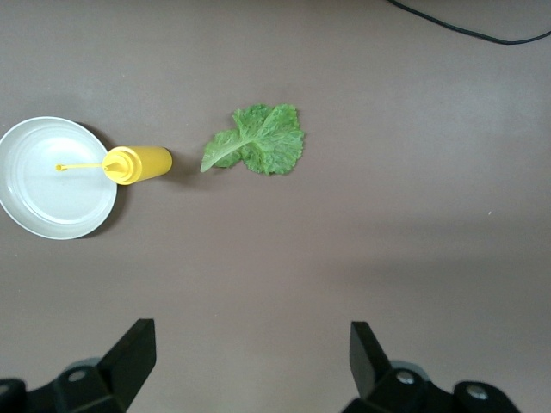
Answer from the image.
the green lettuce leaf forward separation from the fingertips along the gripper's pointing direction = 37.7 cm.
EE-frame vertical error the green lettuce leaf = 12.7 cm up.
